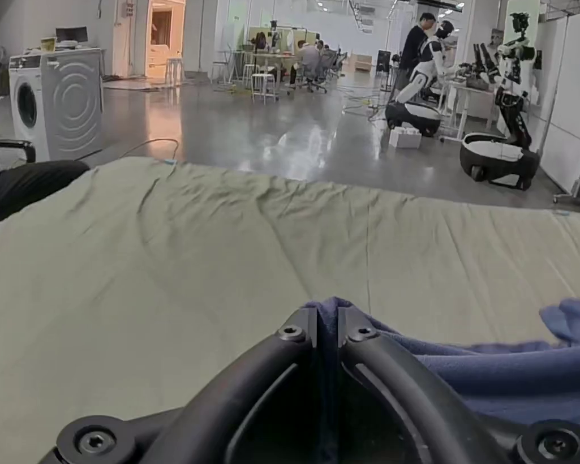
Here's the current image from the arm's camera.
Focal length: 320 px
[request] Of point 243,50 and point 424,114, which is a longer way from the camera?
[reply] point 243,50
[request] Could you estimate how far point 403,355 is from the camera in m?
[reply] 0.079
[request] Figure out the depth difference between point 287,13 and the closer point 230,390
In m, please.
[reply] 5.969
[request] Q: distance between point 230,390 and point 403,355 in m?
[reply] 0.044
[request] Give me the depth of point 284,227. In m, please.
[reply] 0.757
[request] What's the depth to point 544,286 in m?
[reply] 0.568
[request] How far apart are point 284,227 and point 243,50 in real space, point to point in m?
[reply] 6.381
